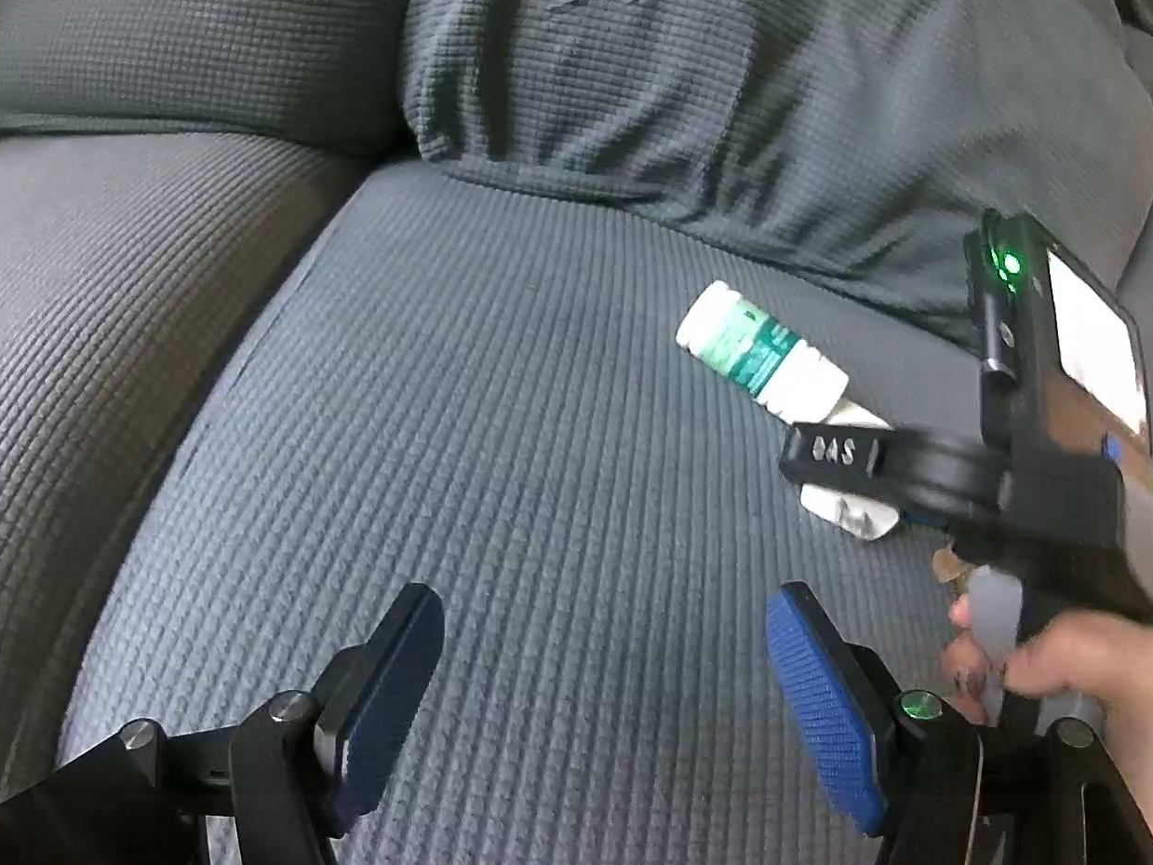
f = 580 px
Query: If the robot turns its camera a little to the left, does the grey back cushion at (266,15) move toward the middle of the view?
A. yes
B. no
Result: A
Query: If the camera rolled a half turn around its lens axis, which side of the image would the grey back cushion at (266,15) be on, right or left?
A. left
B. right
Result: B
